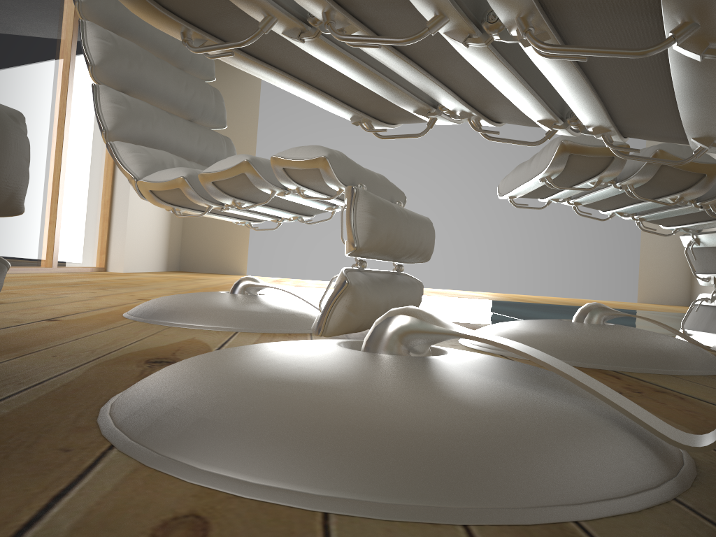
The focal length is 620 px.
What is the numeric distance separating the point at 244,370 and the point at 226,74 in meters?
6.89

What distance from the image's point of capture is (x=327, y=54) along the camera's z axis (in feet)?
1.95

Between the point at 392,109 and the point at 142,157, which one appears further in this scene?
the point at 142,157

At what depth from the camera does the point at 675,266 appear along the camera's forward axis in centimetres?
734

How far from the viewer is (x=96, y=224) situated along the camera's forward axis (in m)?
4.51

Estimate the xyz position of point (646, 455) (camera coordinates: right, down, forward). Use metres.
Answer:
(0.22, 0.15, 0.46)

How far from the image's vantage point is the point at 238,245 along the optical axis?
22.7ft

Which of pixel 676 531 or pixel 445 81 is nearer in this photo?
pixel 676 531

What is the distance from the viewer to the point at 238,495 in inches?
14.8

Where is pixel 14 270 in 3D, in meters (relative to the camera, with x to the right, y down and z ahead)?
(-1.80, 0.11, 3.25)

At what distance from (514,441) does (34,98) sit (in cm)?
363

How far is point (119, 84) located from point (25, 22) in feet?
7.28

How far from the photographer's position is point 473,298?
4626 millimetres

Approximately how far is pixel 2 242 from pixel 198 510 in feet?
10.8

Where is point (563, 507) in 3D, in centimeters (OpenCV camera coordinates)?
(13, 16, 38)

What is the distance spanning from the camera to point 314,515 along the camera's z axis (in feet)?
1.17

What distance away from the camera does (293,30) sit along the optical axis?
0.54m

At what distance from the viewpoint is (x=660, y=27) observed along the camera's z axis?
0.39 m

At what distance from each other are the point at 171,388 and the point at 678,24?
45 centimetres

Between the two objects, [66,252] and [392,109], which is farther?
[66,252]

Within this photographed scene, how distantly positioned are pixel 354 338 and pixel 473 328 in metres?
0.57

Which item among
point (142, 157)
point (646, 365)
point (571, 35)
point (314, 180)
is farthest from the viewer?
point (142, 157)

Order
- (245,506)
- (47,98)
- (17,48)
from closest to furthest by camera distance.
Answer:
(245,506), (17,48), (47,98)
